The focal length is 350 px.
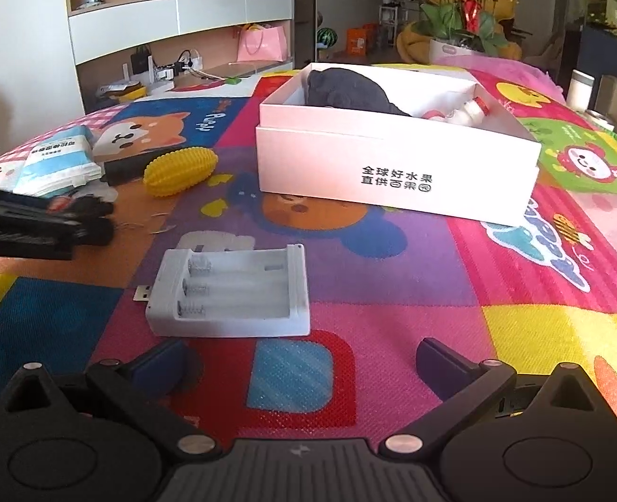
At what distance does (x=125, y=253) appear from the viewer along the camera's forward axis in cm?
20.5

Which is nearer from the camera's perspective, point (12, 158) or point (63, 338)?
point (63, 338)

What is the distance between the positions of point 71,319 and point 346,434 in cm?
15.5

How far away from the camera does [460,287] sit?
18.4 cm

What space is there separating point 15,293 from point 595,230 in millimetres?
488

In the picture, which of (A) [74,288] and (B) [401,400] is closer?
(B) [401,400]

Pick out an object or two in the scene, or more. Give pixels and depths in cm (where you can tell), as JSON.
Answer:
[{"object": "yellow ridged toy", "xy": [179, 170], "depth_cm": 24.8}, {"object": "colourful play mat", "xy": [532, 317], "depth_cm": 16.6}, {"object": "small bottle", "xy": [465, 113], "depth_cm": 29.3}, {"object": "white box", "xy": [395, 165], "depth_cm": 22.3}, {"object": "dark cloth", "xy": [347, 90], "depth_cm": 29.9}, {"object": "flower pot", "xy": [456, 51]}]

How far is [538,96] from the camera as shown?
1.693ft

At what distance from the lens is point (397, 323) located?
0.167 meters

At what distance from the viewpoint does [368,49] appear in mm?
3847

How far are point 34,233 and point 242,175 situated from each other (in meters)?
0.173

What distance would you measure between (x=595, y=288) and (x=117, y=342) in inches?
12.25

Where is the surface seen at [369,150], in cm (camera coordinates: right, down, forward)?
(4.0, -6.5, 22.0)

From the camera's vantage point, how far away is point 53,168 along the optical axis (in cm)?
24.2

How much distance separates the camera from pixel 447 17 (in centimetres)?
100.0

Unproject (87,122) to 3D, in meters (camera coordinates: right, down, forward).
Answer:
(-0.325, -0.193, 0.423)

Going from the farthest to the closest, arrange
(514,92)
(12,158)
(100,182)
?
(514,92) > (12,158) > (100,182)

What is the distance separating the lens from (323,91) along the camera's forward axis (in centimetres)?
30.3
